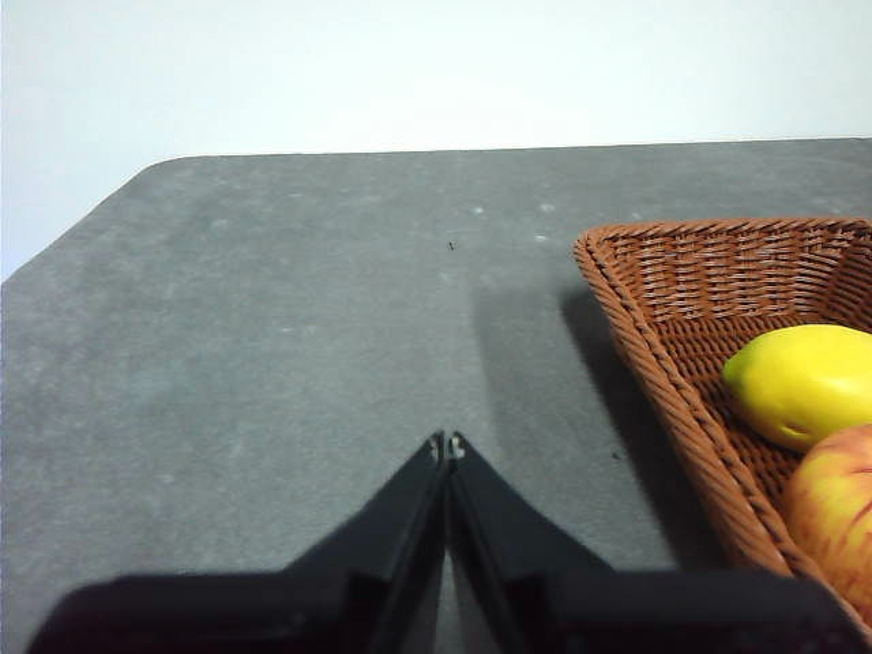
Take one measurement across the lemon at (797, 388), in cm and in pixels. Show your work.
True span ≈ 5.4 cm
Opposite edges: (797, 327), (797, 448)
Span in the image = 448 - 327 = 121 px
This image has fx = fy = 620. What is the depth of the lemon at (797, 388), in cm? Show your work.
Distance from the camera = focal length · true span / span in the image = 620 · 5.4 / 121 = 27.7 cm
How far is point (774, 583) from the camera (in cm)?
5.6
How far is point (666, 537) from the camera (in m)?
0.26
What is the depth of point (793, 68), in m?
0.74
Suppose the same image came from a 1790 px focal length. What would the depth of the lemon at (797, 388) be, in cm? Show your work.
Distance from the camera = focal length · true span / span in the image = 1790 · 5.4 / 121 = 79.9 cm
